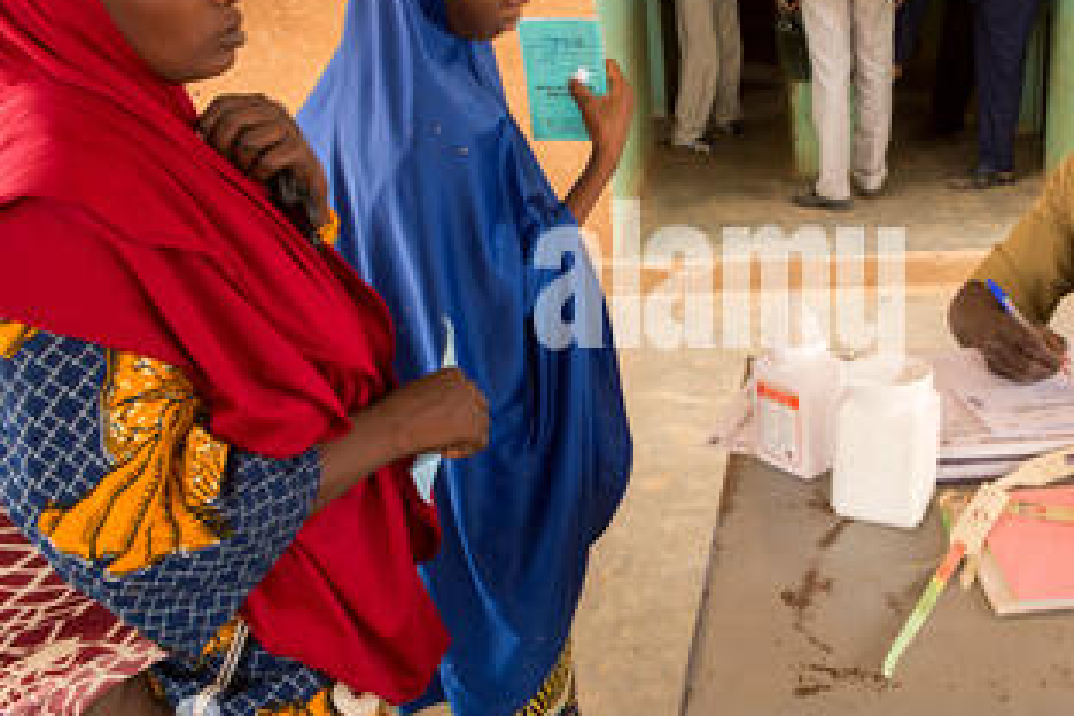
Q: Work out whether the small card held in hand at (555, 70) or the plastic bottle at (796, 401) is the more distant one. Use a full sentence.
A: For the small card held in hand at (555, 70) versus the plastic bottle at (796, 401), the deeper object is the small card held in hand.
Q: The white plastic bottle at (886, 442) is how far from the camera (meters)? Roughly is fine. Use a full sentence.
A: Along the camera's viewing axis, the white plastic bottle at (886, 442) is 1.32 meters out.
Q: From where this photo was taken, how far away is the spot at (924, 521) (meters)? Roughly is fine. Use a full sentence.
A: The range from the camera to the spot at (924, 521) is 1.36 meters.
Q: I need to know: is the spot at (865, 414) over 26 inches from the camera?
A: Yep.
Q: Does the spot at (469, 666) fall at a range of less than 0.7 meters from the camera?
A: Nope.
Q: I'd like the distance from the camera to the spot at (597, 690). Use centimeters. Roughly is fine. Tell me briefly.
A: The spot at (597, 690) sits 216 centimeters from the camera.
